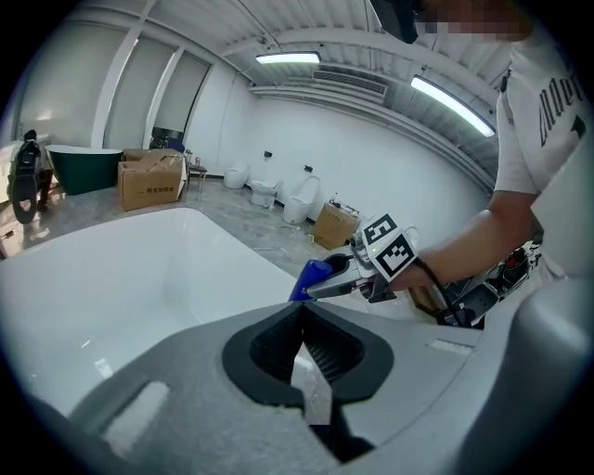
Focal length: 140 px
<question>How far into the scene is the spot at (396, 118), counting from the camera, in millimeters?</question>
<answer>approximately 1680 mm</answer>
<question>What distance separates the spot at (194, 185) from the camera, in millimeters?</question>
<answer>approximately 2488 mm</answer>
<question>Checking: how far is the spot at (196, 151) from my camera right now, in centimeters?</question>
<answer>approximately 262.2 cm</answer>
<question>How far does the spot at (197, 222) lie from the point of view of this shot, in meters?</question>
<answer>approximately 0.614 m</answer>
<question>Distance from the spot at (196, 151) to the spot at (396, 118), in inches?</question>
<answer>approximately 166.0 in</answer>
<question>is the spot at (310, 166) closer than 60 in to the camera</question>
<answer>no</answer>
